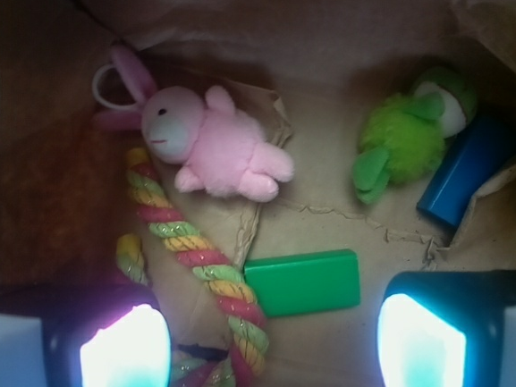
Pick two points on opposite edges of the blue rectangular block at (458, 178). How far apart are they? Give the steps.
Actual size ~ 6.8 cm
Endpoints: (428, 215), (504, 123)
Size in the image = sqrt((504 - 428)**2 + (215 - 123)**2) = 119 px
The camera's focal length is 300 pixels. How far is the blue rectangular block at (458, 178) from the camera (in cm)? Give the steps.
Distance = focal length * actual size / size in the image = 300 * 6.8 / 119 = 17.1 cm
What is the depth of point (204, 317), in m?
0.170
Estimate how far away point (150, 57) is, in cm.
16.6
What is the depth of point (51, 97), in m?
0.127
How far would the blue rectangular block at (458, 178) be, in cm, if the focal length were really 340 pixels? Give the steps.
Distance = focal length * actual size / size in the image = 340 * 6.8 / 119 = 19.4 cm
